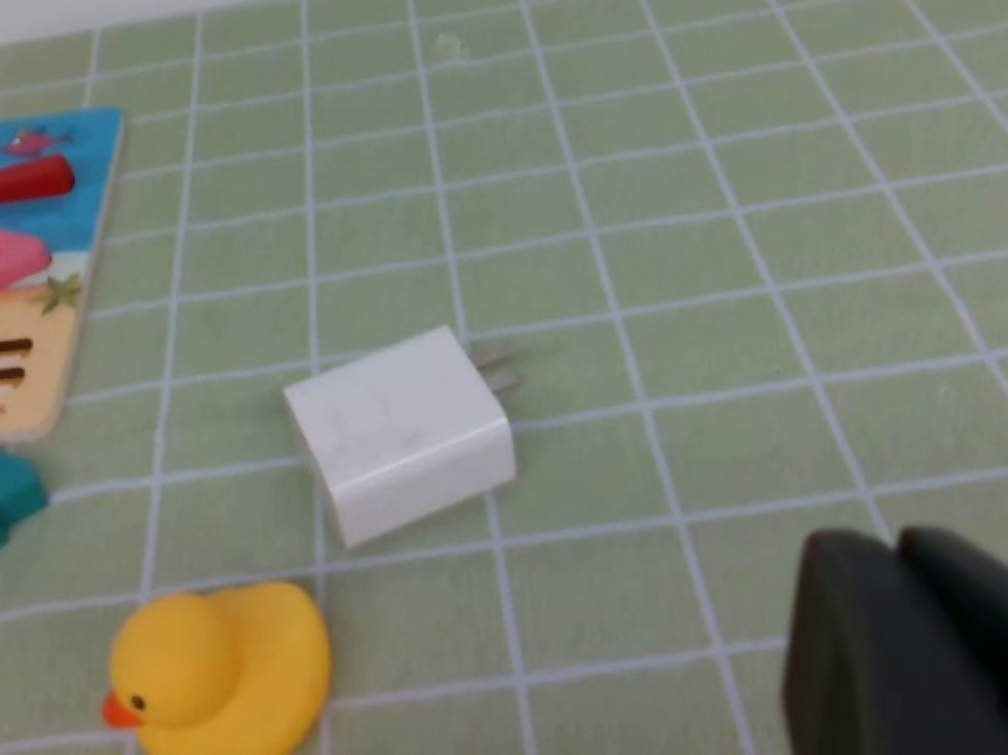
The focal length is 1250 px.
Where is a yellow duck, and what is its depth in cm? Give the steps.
Pixel: (220, 673)
Endpoints: (110, 669), (330, 669)
Size in the image = 330 − 110 = 220 px
Real size ≈ 5.3 cm
Depth = focal length × real size ÷ size in the image = 1250 × 5.3 ÷ 220 = 30.1 cm
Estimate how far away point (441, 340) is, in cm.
36.4
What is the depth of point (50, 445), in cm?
39.4
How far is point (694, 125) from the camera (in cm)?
46.7
